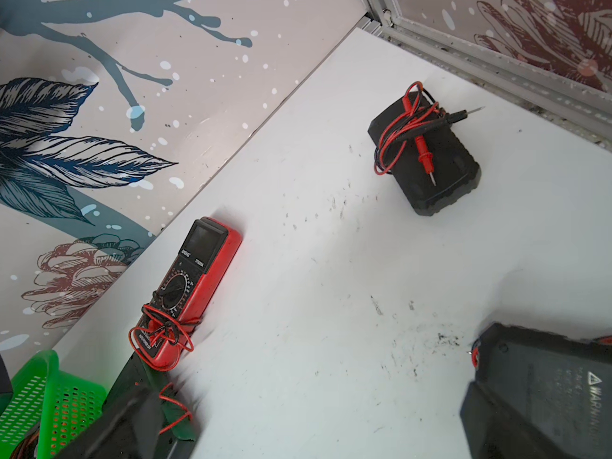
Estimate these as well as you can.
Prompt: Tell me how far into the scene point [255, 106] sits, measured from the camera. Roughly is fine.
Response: around 23 inches

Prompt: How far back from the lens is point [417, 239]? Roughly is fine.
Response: around 12 inches

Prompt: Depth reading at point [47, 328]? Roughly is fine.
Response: around 27 inches

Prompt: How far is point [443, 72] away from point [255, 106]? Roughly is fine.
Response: around 13 inches

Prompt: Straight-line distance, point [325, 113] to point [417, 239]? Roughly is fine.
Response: around 10 inches

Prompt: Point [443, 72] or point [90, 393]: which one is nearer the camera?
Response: point [443, 72]

